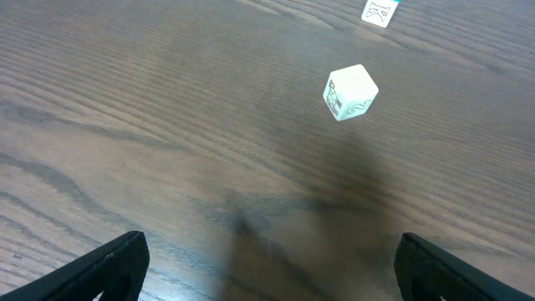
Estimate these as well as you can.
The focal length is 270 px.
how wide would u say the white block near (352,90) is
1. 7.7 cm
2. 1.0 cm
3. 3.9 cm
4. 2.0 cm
3
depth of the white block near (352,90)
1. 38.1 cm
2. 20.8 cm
2
